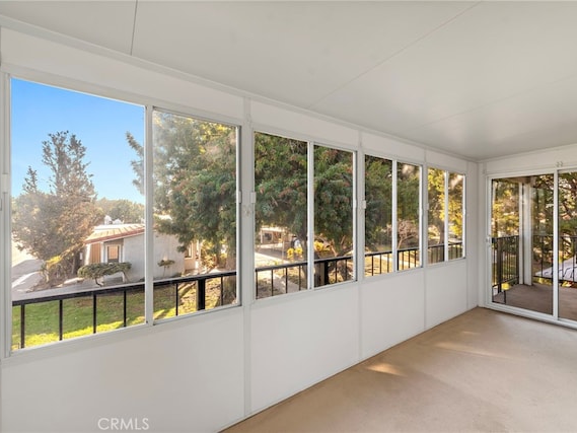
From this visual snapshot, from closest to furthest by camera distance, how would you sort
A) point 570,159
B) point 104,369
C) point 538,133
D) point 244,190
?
point 104,369, point 244,190, point 538,133, point 570,159

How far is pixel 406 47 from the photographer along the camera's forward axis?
1.37m

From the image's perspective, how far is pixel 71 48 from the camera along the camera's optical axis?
1.37 m

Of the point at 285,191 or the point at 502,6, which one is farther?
the point at 285,191

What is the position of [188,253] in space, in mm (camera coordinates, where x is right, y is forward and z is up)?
(-676, 1781, -247)

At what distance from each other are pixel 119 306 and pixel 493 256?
5.04 m

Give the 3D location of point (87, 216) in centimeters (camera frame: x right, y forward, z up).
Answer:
(-110, 146, 0)

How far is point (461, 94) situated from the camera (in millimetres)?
1908

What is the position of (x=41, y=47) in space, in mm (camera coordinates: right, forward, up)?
(-1211, 1309, 830)

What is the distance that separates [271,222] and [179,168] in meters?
0.78

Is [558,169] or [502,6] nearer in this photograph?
[502,6]

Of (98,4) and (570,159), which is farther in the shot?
(570,159)

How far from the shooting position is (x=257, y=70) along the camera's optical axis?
1.62 meters

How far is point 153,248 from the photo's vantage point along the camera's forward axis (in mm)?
1638

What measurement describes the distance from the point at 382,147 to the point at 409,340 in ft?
7.40

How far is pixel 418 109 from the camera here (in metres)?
2.19

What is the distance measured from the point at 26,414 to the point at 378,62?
254 centimetres

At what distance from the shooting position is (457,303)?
3822 millimetres

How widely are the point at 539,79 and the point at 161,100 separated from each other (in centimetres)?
242

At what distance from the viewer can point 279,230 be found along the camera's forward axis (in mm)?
2176

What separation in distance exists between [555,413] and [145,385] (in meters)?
2.87

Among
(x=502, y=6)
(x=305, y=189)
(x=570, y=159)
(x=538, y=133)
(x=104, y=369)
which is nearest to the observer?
(x=502, y=6)

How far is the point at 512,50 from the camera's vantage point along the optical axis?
138cm
